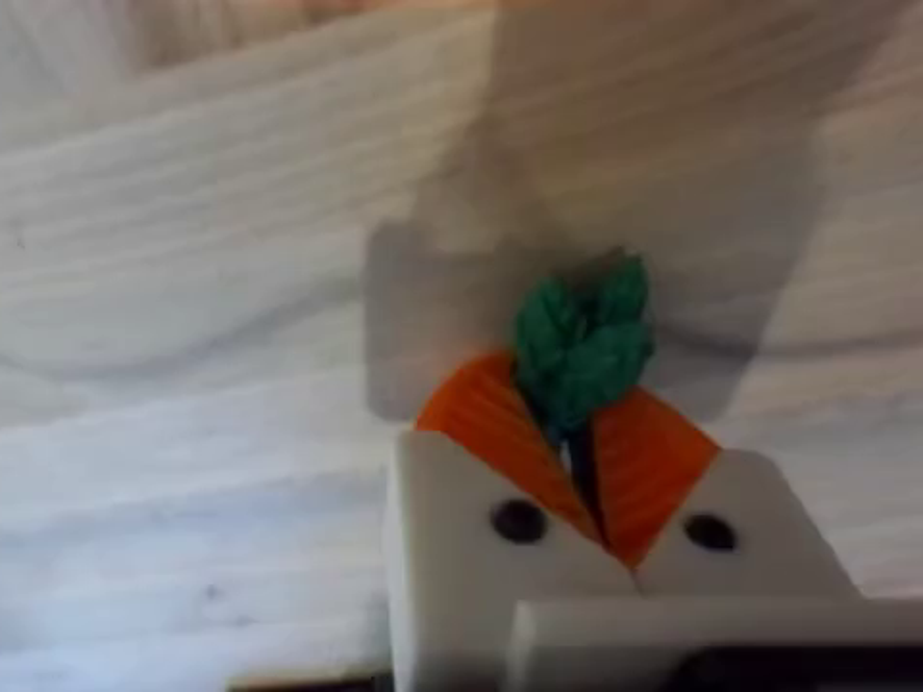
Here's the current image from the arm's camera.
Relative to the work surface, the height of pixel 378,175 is 0.0 cm.
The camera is 14.9 cm above the work surface.
